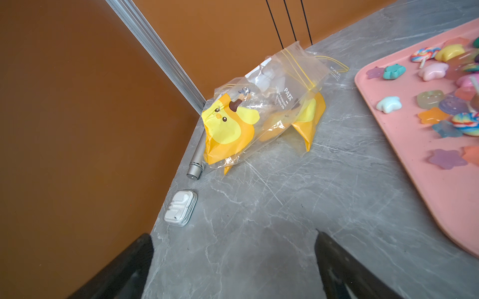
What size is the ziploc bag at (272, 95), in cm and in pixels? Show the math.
Real size ≈ 18.2 cm
Opposite edges: (205, 142), (321, 62)
Size in the image = sqrt((321 - 205)^2 + (142 - 62)^2) = 141 px
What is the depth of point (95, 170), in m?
0.31
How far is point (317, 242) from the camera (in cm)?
9.5
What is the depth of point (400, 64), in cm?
25.0
